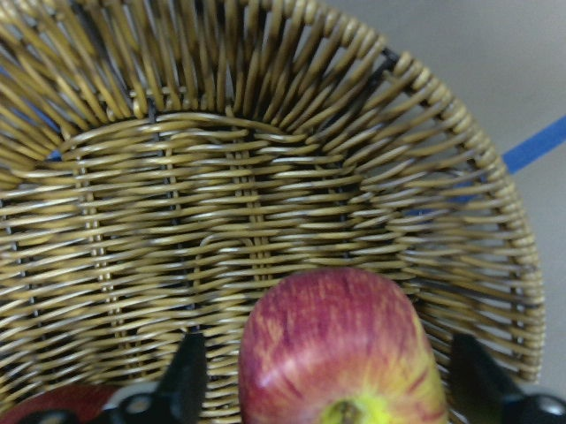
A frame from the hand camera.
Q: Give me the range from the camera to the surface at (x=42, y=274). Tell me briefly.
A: 15.6 cm, roughly.
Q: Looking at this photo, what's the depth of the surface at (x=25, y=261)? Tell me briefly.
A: Maybe 15.6 cm.
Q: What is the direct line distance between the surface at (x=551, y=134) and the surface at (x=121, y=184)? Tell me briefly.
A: 17.2 cm
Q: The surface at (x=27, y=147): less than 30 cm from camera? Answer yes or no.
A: yes
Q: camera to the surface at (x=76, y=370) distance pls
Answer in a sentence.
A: It's 16.6 cm away.
